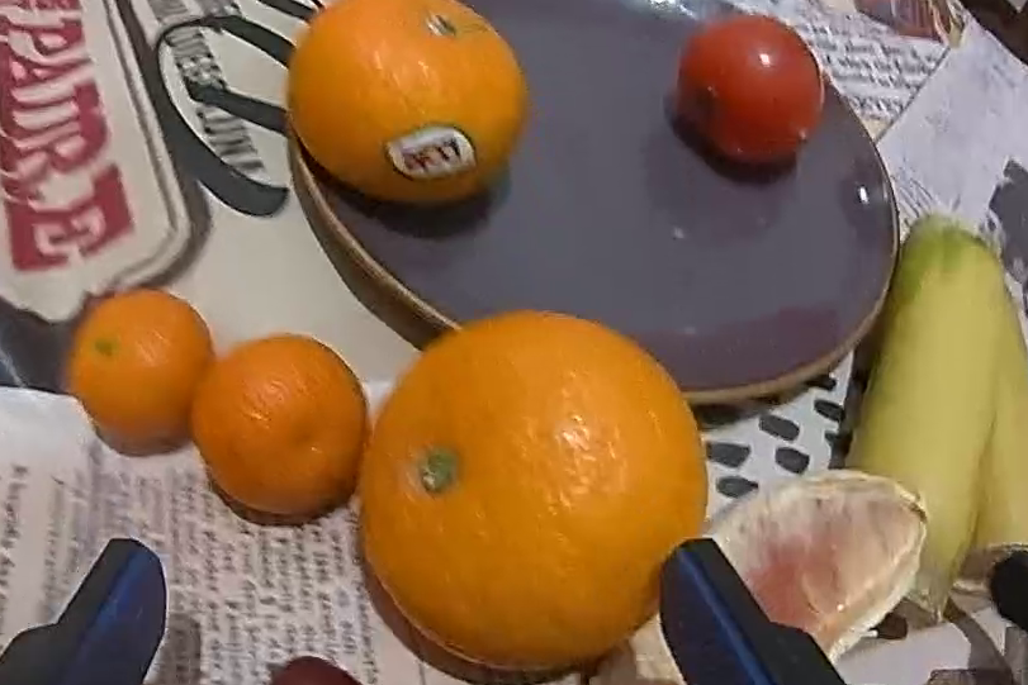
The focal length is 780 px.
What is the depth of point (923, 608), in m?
0.138
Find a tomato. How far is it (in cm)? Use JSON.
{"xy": [747, 91], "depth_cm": 21.2}
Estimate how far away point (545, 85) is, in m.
0.249
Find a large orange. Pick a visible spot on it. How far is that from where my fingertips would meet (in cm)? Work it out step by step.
Where the fingertips would meet: at (414, 548), depth ~ 13.1 cm
Large orange: at (536, 475), depth ~ 11.9 cm
Ahead = object depth - fingertip depth = 11.9 - 13.1 = -1.2 cm
Right of the fingertips ~ 1.9 cm
Down from the fingertips ~ -1.5 cm
Straight-line distance = sqrt(ahead**2 + right**2 + down**2) = sqrt((-1.2)**2 + 1.9**2 + (-1.5)**2) = 2.7 cm
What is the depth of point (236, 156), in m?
0.215
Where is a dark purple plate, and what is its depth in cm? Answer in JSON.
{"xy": [747, 280], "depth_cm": 21.2}
